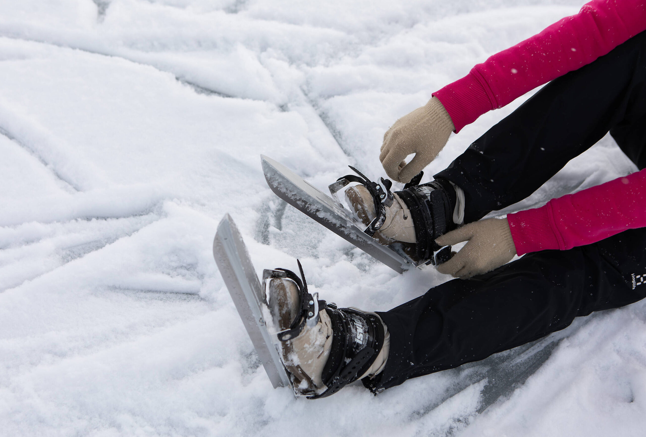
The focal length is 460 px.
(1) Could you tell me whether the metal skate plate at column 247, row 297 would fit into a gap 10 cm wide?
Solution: yes
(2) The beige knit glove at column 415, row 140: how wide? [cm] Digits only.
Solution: 12
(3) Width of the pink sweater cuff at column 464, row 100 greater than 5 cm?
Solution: yes
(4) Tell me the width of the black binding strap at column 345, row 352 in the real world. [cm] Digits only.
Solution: 9
